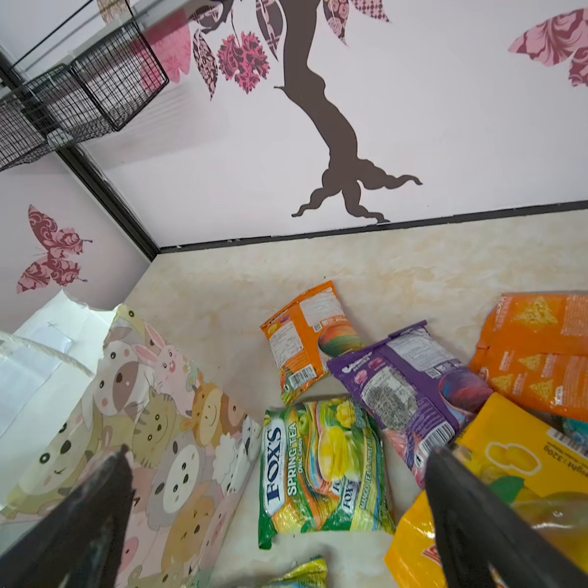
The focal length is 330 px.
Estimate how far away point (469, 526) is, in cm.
7.4
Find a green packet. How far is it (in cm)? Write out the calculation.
Location: (321, 456)
Endpoints: (260, 478), (384, 463)
Size in the image = √((384 - 260)² + (478 - 463)²) = 125 px
Actual size ≈ 13.6 cm
Distance = focal length × actual size / size in the image = 330 × 13.6 / 125 = 35.9 cm
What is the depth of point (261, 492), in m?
0.366
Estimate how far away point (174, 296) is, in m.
0.735
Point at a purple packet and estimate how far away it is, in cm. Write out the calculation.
Location: (412, 384)
Endpoints: (378, 422), (458, 360)
Size in the image = √((458 - 378)² + (422 - 360)²) = 101 px
Actual size ≈ 11.0 cm
Distance = focal length × actual size / size in the image = 330 × 11.0 / 101 = 35.9 cm
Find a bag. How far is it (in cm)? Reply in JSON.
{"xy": [151, 407], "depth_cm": 26.7}
